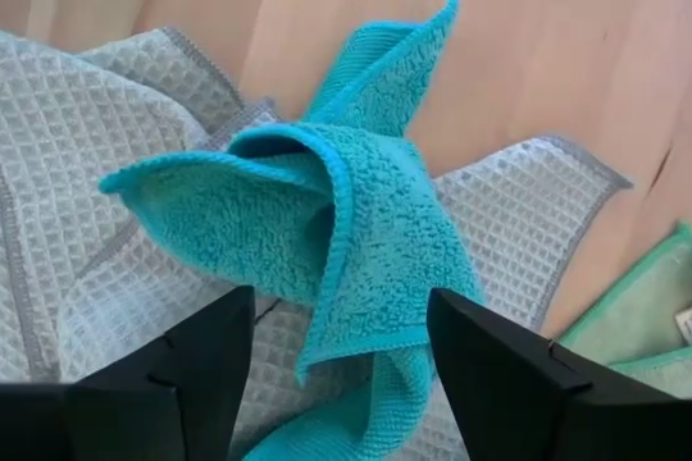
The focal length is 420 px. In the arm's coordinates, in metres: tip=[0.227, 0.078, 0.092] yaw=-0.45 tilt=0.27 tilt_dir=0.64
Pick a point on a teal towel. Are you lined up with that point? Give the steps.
Teal towel: at (368, 251)
Where the gripper would land: (333, 289)
Gap right in the picture: about 0.011 m
Gap up in the picture: about 0.011 m
Picture right, in the arm's axes = (cos(yaw), sin(yaw)) = (cos(-0.45), sin(-0.45)) = (0.900, -0.435)
Picture up, in the arm's axes = (-sin(yaw), cos(yaw)) = (0.435, 0.900)
Move = gap right * picture right + gap up * picture up = 0.011 * (0.900, -0.435) + 0.011 * (0.435, 0.900) = (0.015, 0.005) m
Target = tip + move = (0.227, 0.078) + (0.015, 0.005) = (0.242, 0.083) m
Distance to move = sqrt(0.015^2 + 0.005^2) = 0.016 m
Lined up (within 0.02 m)? 0.016 < 0.02, so yes
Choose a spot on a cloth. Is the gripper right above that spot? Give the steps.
Cloth: at (627, 334)
Where the gripper would land: (333, 289)
Gap right in the picture: about 0.195 m
Gap up in the picture: about -0.056 m
Picture right, in the arm's axes = (cos(yaw), sin(yaw)) = (cos(-0.45), sin(-0.45)) = (0.900, -0.435)
Picture up, in the arm's axes = (-sin(yaw), cos(yaw)) = (0.435, 0.900)
Move = gap right * picture right + gap up * picture up = 0.195 * (0.900, -0.435) + (-0.056) * (0.435, 0.900) = (0.151, -0.135) m
Target = tip + move = (0.227, 0.078) + (0.151, -0.135) = (0.378, -0.057) m
Distance to move = sqrt(0.151^2 + (-0.135)^2) = 0.203 m
Lined up (within 0.02 m)? 0.203 >= 0.02, so no
